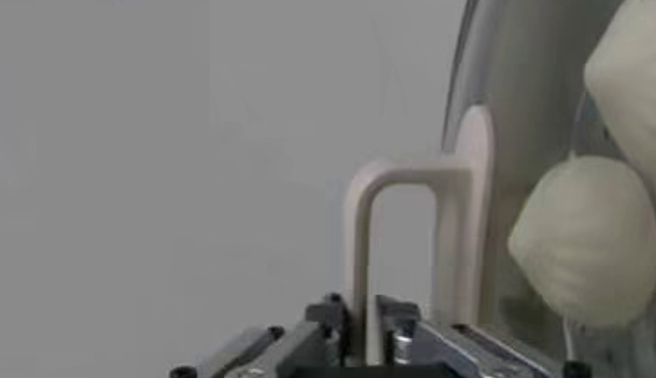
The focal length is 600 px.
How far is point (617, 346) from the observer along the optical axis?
288 millimetres

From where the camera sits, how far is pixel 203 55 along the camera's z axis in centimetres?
48.9

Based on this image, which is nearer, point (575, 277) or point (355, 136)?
point (575, 277)

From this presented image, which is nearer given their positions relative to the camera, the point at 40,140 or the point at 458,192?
the point at 458,192

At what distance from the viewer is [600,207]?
24.8 cm

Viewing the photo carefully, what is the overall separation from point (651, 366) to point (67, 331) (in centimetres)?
46.2

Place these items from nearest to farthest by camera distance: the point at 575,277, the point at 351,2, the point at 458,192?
the point at 458,192 → the point at 575,277 → the point at 351,2

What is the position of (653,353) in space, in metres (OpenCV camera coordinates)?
(0.138, 0.070, 0.252)

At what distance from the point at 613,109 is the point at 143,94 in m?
0.385

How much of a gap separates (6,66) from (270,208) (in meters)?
0.254

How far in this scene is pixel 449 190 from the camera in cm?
23.1

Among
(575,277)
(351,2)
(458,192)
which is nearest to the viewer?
(458,192)

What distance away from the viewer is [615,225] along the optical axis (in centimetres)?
24.3

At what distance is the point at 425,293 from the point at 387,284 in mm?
34

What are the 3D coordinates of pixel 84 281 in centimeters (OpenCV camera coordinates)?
(-21.3, 8.0, 52.0)

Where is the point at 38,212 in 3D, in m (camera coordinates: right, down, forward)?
(-0.250, 0.020, 0.514)

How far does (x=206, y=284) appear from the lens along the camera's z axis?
1.692ft

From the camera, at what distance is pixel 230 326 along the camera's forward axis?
0.521 m

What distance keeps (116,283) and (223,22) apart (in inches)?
9.48

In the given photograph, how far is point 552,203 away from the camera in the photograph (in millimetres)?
264

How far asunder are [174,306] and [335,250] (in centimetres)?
14.8

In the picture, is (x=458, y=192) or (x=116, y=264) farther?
(x=116, y=264)

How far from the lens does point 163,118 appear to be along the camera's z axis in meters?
0.497
